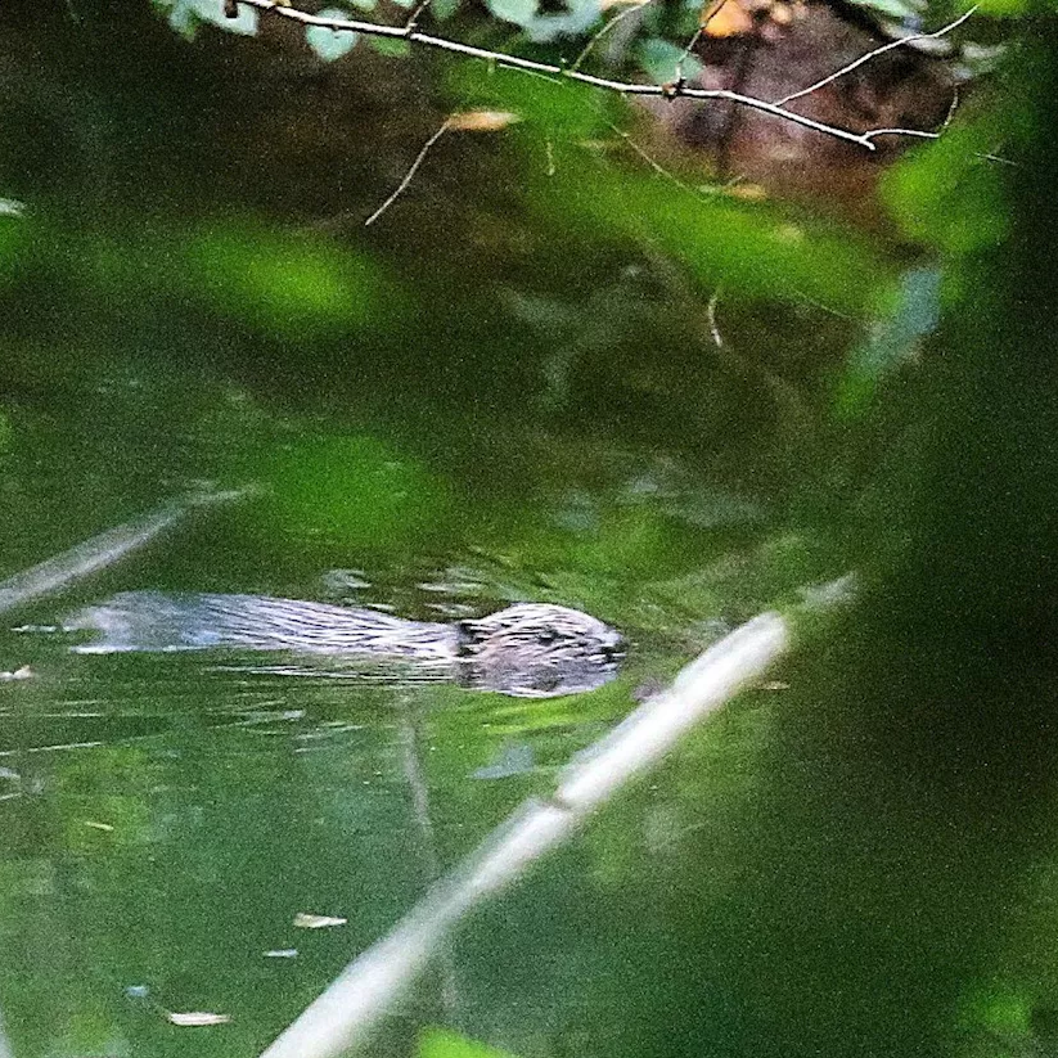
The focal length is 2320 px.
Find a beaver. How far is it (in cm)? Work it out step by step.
Position in the image: (372, 636)
Opposite edges: (76, 616), (624, 656)
Apparent span = sqrt((624 - 76)**2 + (656 - 616)**2) = 549 px
Physical span ~ 63.0 cm
Depth = focal length * physical span / apparent span = 2320 * 63.0 / 549 = 266.2 cm
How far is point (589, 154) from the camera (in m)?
1.29
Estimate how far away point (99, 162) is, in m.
1.34
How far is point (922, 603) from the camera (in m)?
1.14
